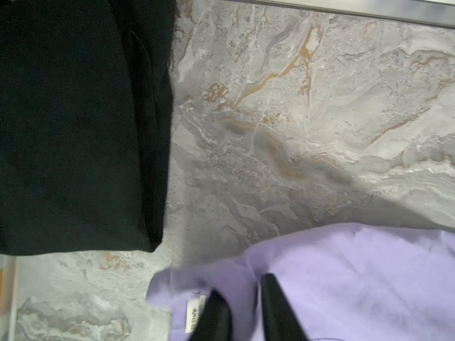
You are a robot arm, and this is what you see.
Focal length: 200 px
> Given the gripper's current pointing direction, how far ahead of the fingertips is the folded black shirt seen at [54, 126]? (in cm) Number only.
9.7
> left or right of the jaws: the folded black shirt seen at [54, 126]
left
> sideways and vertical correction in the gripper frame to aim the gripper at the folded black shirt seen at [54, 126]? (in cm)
left by 15.3; up by 4.5
